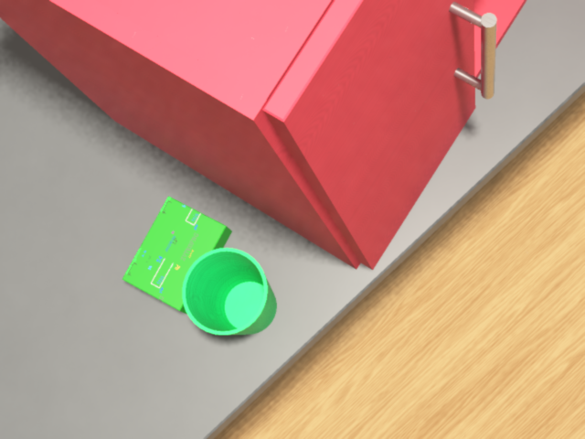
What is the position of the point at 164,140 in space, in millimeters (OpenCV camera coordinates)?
(-120, -74, 969)

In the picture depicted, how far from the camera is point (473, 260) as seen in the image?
1665 mm

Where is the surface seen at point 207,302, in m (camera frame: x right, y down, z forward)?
(-0.080, 0.079, 0.986)

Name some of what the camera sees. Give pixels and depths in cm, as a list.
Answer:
- cup (228,294): 103.2 cm

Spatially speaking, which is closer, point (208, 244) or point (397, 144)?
point (397, 144)

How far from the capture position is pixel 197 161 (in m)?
0.961

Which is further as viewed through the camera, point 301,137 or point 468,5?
point 468,5

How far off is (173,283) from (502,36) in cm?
40.9

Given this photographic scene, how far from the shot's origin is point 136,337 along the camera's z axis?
1.043 m

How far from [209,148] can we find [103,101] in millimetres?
202

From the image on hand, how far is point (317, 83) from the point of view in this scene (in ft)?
1.873

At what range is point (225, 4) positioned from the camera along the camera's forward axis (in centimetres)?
57.6

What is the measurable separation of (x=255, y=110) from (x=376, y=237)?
0.400 metres

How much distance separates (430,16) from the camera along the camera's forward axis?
699mm

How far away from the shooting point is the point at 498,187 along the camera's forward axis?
168.2 centimetres

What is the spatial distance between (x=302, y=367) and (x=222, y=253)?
766 mm

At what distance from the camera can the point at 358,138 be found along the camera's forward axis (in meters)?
0.707

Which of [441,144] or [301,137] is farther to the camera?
[441,144]
